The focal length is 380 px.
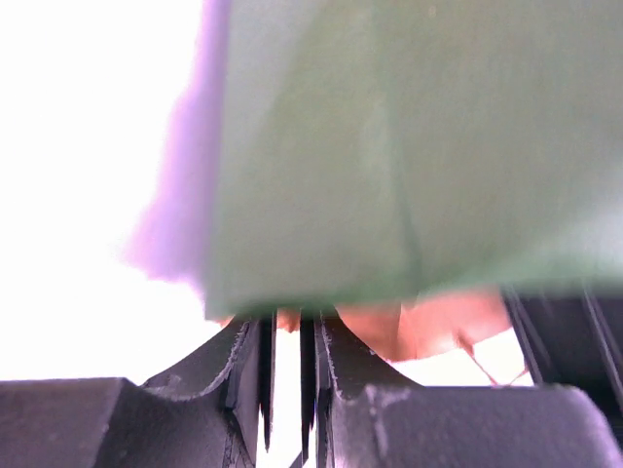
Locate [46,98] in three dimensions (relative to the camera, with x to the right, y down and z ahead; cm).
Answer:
(-9.5, -4.8, 13.1)

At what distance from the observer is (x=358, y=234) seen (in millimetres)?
126

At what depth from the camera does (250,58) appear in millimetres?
154

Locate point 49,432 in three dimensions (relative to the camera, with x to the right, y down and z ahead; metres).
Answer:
(-0.022, 0.016, 0.031)

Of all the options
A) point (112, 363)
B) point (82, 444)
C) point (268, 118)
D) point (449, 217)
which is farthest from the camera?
point (112, 363)

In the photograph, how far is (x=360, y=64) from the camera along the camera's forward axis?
14.3cm

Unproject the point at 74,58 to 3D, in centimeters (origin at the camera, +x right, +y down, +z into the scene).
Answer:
(-8.9, -6.5, 13.7)

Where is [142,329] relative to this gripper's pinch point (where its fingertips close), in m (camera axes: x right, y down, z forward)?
(-0.077, 0.020, 0.036)

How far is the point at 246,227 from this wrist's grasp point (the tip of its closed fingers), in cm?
3.5

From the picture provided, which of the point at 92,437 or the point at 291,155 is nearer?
the point at 92,437

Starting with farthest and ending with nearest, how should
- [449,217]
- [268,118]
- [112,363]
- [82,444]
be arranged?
[112,363] → [268,118] → [449,217] → [82,444]

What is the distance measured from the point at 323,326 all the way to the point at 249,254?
3.8 centimetres

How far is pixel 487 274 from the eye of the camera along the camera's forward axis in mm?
118

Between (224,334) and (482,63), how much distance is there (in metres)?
0.12

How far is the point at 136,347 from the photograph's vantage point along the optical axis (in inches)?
7.20

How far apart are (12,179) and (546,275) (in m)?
0.18

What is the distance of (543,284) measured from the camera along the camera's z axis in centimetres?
11.7

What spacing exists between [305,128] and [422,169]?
0.150 ft

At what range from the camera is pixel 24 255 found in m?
0.13

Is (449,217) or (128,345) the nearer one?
(449,217)

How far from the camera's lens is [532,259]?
115mm

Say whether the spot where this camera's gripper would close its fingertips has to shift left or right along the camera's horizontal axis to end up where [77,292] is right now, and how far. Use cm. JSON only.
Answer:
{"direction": "left", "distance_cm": 8.9}

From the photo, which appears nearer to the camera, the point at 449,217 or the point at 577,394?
the point at 577,394

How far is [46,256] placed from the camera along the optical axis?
14.0 centimetres

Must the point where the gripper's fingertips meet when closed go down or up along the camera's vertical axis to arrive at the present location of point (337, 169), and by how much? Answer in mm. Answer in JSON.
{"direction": "up", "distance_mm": 48}

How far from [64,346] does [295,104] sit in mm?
134
